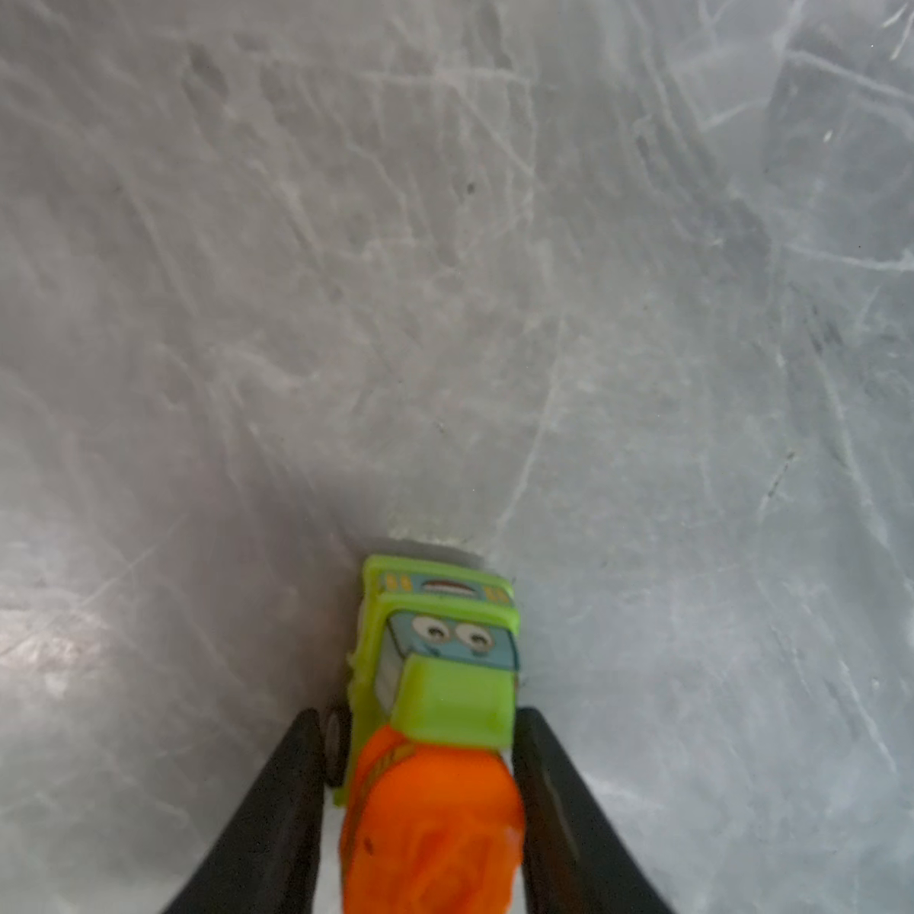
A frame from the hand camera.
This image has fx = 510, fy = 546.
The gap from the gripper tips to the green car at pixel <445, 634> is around 2.5 centimetres.
